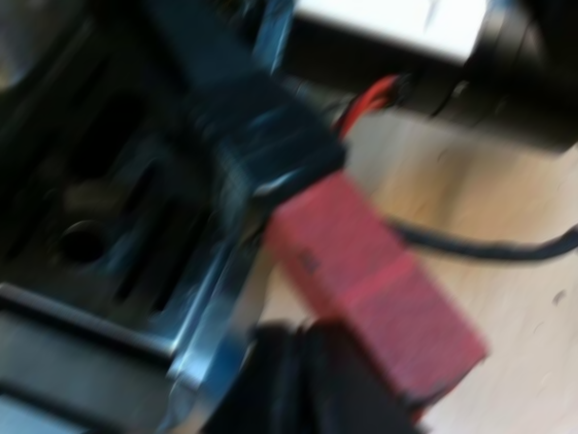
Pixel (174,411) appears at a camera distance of 9.2 inches.
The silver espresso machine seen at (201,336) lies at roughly 9.7 inches from the camera.
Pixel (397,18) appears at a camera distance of 7.2 inches.
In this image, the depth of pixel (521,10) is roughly 7.4 inches.
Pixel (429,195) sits 14.3 inches from the camera.
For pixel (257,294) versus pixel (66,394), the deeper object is pixel (257,294).
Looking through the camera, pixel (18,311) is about 9.6 inches away.
